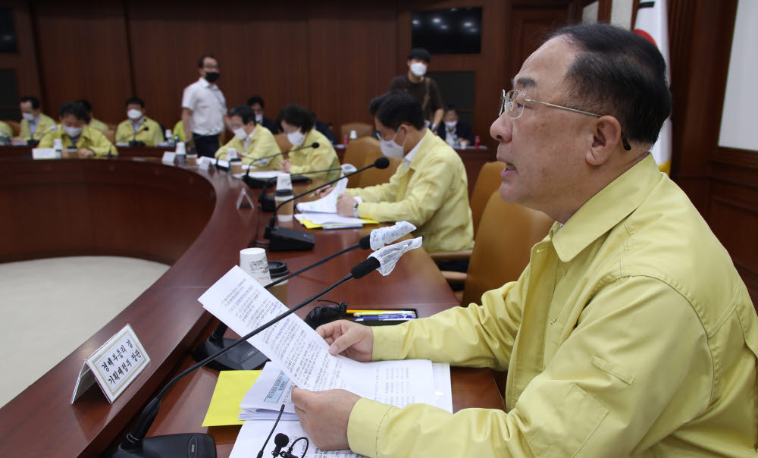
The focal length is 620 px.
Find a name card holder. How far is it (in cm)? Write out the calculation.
Position in the image: (113, 365)
Edge pixels: (71, 403), (139, 342)
Span in the image = sqrt((139 - 71)^2 + (403 - 342)^2) = 91 px
Actual span ≈ 10.1 cm
Distance = focal length * actual span / span in the image = 620 * 10.1 / 91 = 68.8 cm
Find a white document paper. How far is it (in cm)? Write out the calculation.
Position in the image: (311, 348)
Edge pixels: (205, 293), (434, 403)
Span in the image = sqrt((434 - 205)^2 + (403 - 293)^2) = 254 px
Actual span ≈ 29.5 cm
Distance = focal length * actual span / span in the image = 620 * 29.5 / 254 = 72.0 cm
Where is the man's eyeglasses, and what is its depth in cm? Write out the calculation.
Position in the image: (520, 100)
Edge pixels: (500, 98), (631, 145)
Span in the image = sqrt((631 - 500)^2 + (145 - 98)^2) = 139 px
Actual span ≈ 15.8 cm
Distance = focal length * actual span / span in the image = 620 * 15.8 / 139 = 70.5 cm
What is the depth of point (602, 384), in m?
0.558
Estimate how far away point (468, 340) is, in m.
0.801
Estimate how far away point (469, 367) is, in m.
0.805
